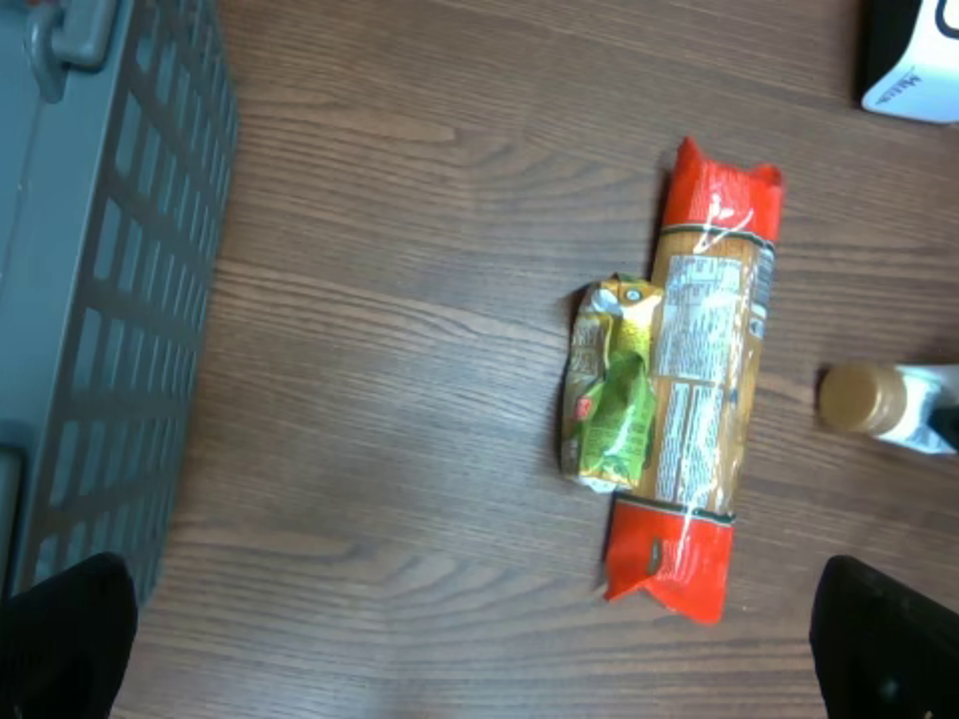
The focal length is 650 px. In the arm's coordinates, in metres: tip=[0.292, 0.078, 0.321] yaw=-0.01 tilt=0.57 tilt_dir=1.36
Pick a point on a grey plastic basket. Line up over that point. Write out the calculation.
Grey plastic basket: at (24, 466)
Spot straight below the gripper: (399, 464)
Gap right in the picture ~ -0.106 m
Gap up in the picture ~ 0.013 m
Picture right, in the arm's axes = (cos(yaw), sin(yaw)) = (cos(-0.01), sin(-0.01)) = (1.000, -0.010)
Picture up, in the arm's axes = (-sin(yaw), cos(yaw)) = (0.010, 1.000)
Move = gap right * picture right + gap up * picture up = -0.106 * (1.000, -0.010) + 0.013 * (0.010, 1.000) = (-0.106, 0.014) m
Target = tip + move = (0.292, 0.078) + (-0.106, 0.014) = (0.186, 0.092) m
Distance to move = sqrt((-0.106)**2 + 0.014**2) = 0.107 m
Already lined up (within 0.02 m)? 0.107 >= 0.02, so no
